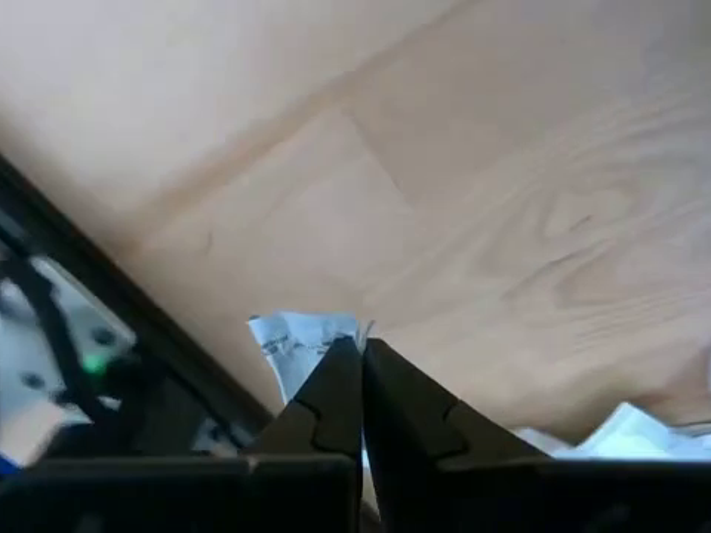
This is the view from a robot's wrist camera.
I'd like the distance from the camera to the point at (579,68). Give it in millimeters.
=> 143 mm
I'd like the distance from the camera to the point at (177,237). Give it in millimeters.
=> 186 mm
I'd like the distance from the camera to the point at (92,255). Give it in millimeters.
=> 186 mm
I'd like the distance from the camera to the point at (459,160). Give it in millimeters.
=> 161 mm
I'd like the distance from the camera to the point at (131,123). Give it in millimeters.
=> 161 mm
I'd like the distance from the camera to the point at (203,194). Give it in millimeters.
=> 174 mm
